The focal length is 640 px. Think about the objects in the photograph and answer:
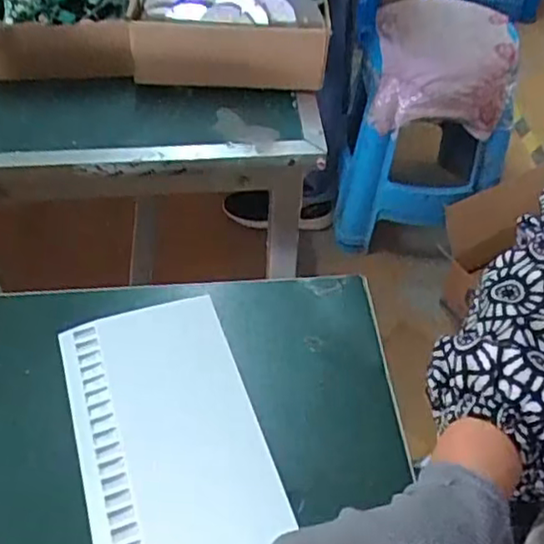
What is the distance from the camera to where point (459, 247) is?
1.404 m

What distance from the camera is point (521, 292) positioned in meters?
0.389

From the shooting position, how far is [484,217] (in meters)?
1.405

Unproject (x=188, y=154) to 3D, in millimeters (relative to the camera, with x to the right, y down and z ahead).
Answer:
(-77, -109, 587)

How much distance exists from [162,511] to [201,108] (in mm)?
383

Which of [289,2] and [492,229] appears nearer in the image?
[289,2]

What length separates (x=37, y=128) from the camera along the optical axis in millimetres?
612

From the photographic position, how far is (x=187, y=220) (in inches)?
26.35

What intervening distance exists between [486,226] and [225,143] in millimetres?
969

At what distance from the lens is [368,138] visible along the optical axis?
138.3cm

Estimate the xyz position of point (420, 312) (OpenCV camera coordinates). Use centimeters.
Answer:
(33.4, 9.0, 145.2)

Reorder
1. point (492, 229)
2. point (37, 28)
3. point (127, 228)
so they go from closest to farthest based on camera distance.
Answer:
point (37, 28) → point (127, 228) → point (492, 229)

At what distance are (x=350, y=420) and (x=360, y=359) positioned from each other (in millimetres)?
48

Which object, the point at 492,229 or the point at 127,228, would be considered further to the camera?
the point at 492,229

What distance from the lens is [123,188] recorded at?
1.996 feet

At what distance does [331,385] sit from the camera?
436 millimetres

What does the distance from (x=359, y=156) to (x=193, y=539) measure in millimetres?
1169

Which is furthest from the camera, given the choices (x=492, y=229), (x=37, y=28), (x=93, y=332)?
(x=492, y=229)

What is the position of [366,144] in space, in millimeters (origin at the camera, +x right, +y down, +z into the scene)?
(209, -282, 1408)

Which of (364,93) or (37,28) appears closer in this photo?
(37,28)

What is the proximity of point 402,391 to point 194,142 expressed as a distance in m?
0.900

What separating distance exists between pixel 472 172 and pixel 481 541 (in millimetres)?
1203

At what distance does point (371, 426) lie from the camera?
0.417m
